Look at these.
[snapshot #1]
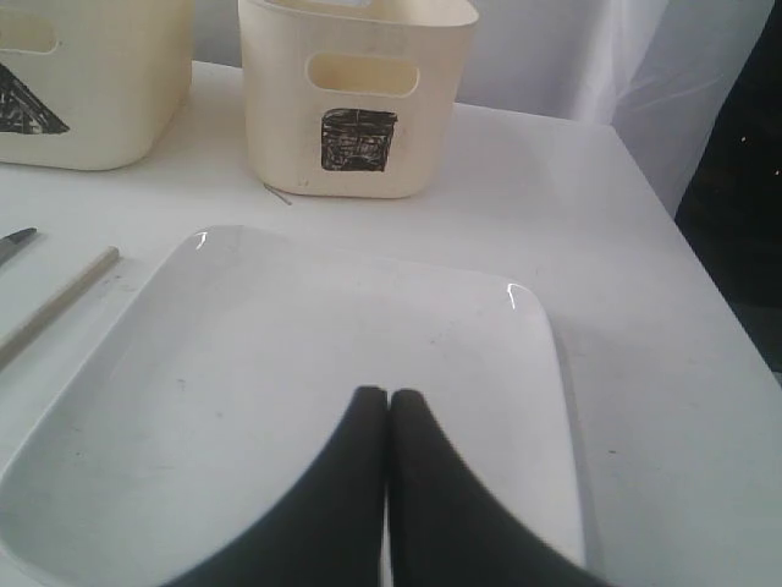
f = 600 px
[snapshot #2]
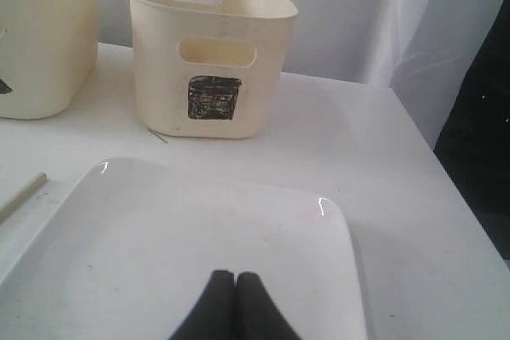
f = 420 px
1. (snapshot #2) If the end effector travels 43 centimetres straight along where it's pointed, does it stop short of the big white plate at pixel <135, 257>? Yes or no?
no
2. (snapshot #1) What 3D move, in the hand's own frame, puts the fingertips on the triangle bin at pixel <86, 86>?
left 20.9 centimetres, up 4.3 centimetres, forward 34.8 centimetres
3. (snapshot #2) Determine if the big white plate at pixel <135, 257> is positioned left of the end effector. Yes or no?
yes
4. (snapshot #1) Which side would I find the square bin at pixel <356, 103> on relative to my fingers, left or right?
left
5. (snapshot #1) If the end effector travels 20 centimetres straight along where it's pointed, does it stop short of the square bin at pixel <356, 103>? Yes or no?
yes
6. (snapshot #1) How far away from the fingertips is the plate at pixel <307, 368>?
about 22.4 centimetres
